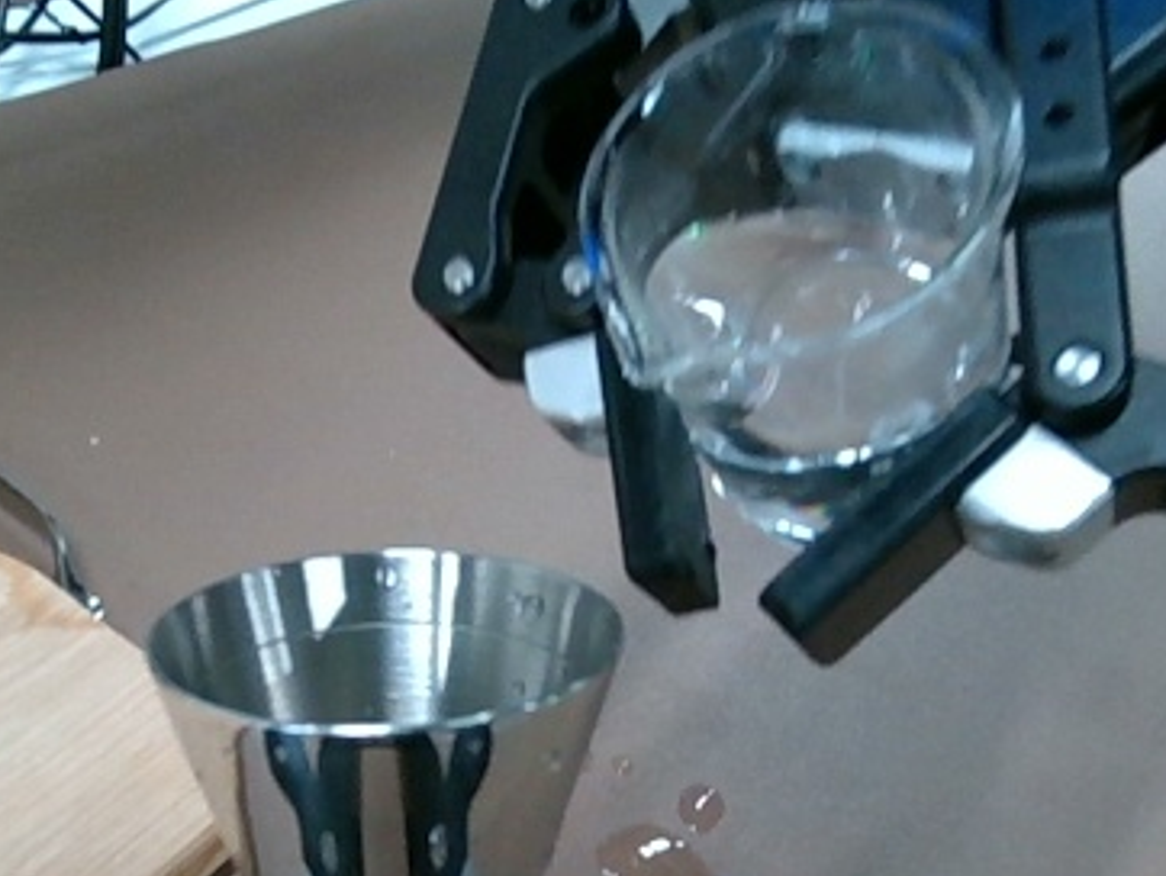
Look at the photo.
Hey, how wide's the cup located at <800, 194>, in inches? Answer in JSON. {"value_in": 2.1}
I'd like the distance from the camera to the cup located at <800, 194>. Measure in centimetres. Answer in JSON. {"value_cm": 15.2}
